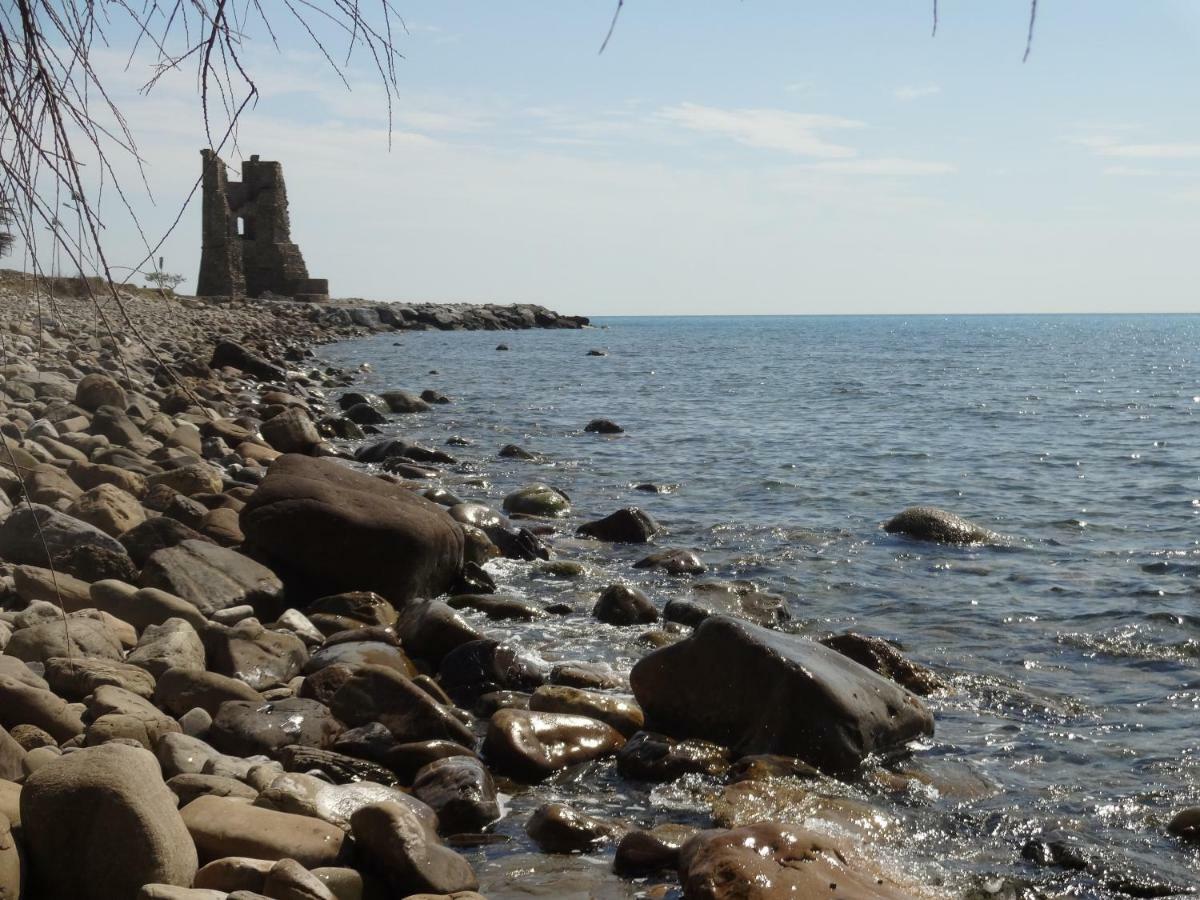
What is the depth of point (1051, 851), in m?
4.426
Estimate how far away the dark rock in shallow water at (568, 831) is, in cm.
439.5
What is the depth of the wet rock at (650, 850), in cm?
419.9
